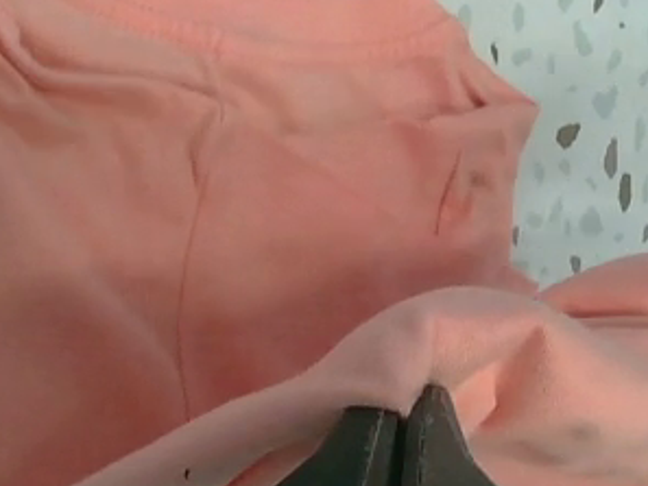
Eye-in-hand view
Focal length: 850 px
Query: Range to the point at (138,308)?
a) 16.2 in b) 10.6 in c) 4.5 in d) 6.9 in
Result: b
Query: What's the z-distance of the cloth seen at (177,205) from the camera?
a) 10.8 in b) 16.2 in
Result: a
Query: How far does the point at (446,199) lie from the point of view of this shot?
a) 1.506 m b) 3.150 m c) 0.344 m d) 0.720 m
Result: c
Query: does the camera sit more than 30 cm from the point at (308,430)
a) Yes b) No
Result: b
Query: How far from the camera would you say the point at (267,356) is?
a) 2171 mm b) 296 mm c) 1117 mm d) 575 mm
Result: b
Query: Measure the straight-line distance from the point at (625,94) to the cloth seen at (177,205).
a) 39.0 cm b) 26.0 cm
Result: b
